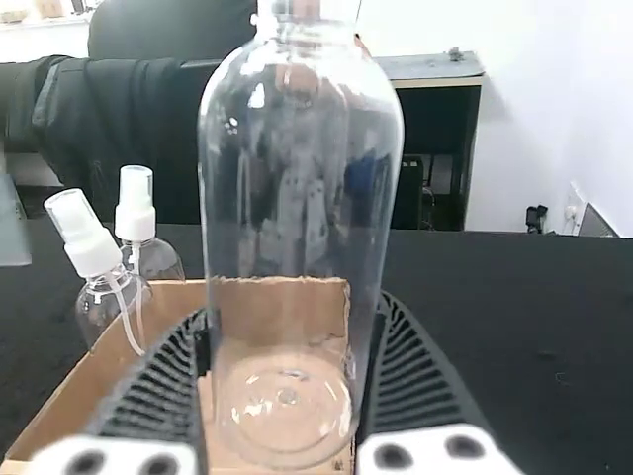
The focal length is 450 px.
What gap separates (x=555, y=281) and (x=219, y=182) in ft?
1.120

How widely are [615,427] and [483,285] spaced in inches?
5.29

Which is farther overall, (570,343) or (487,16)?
(487,16)

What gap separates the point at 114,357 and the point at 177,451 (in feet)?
0.716

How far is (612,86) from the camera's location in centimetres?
100.1

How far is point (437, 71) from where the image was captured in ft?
4.956

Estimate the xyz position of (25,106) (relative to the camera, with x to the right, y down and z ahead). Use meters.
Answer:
(-0.418, -0.186, 0.659)

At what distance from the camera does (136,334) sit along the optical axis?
268 millimetres

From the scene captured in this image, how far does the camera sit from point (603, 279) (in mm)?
350

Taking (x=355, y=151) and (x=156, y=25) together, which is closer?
(x=355, y=151)

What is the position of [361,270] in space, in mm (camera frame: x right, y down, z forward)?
(11, 8, 99)

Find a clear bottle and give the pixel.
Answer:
[298, 198]

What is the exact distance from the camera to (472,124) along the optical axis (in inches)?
62.59

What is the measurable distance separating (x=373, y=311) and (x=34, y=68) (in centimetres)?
74.1

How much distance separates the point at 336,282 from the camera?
9.7cm

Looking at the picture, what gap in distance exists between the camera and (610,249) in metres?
0.378

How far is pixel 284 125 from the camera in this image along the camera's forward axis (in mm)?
83

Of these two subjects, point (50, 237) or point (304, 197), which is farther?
point (50, 237)
